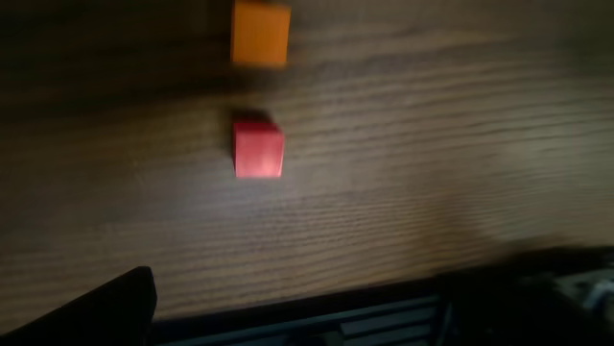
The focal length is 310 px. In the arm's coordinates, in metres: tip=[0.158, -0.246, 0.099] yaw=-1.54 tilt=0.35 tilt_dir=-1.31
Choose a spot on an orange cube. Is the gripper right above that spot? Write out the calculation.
Orange cube: pixel (260, 32)
Going straight down, the gripper lands at: (251, 166)
Error right in the image ≈ 0.006 m
Error up in the image ≈ 0.076 m
Image right, in the arm's axes = (cos(yaw), sin(yaw)) = (cos(-1.54), sin(-1.54)) = (0.031, -1.000)
Image up, in the arm's axes = (-sin(yaw), cos(yaw)) = (1.000, 0.031)
Move = error right × image right + error up × image up = 0.006 × (0.031, -1.000) + 0.076 × (1.000, 0.031) = (0.076, -0.004) m
New position = tip + move = (0.158, -0.246) + (0.076, -0.004) = (0.234, -0.250) m
Distance to move = √(0.076² + (-0.004)²) = 0.076 m
Lined up (within 0.02 m)? 0.076 ≥ 0.02, so no
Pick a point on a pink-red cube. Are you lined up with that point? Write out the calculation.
Pink-red cube: pixel (257, 148)
Going straight down, the gripper lands at: (251, 166)
Error right in the image ≈ 0.002 m
Error up in the image ≈ 0.020 m
Image right, in the arm's axes = (cos(yaw), sin(yaw)) = (cos(-1.54), sin(-1.54)) = (0.031, -1.000)
Image up, in the arm's axes = (-sin(yaw), cos(yaw)) = (1.000, 0.031)
Move = error right × image right + error up × image up = 0.002 × (0.031, -1.000) + 0.020 × (1.000, 0.031) = (0.020, -0.001) m
New position = tip + move = (0.158, -0.246) + (0.020, -0.001) = (0.178, -0.247) m
Distance to move = √(0.020² + (-0.001)²) = 0.02002 m
Lined up (within 0.02 m)? 0.02002 ≥ 0.02, so no
